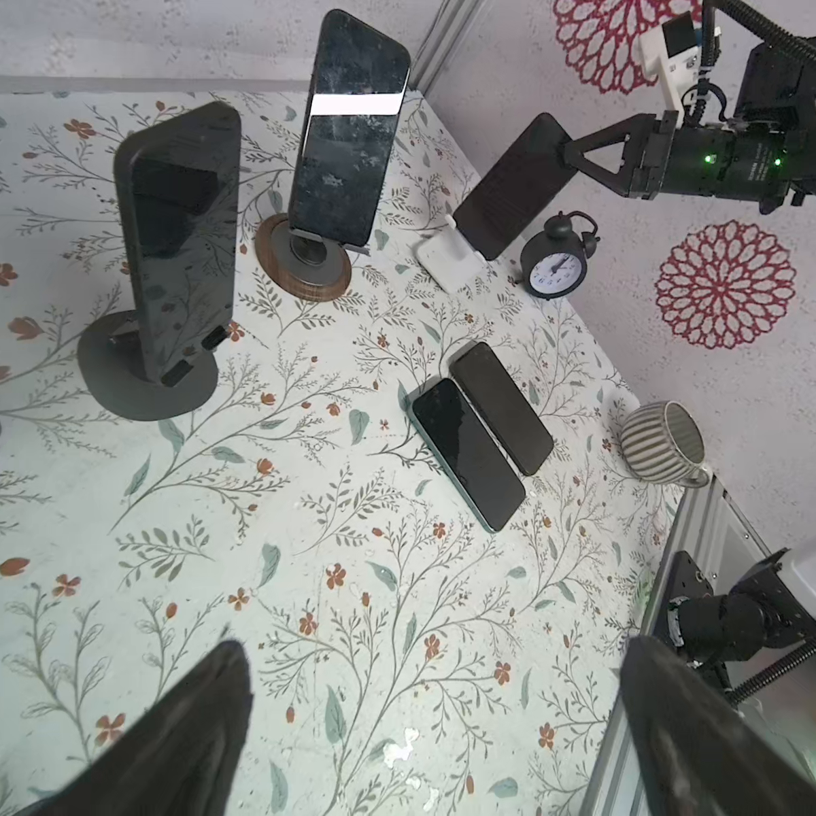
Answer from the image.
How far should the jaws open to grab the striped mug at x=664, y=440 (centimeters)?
I'd put it at 11.0 centimeters.
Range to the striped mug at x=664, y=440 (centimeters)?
The striped mug at x=664, y=440 sits about 57.7 centimeters away.
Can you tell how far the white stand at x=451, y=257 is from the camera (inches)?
Estimated at 22.6 inches.
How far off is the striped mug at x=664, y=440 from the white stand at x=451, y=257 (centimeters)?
Around 34.6 centimeters.
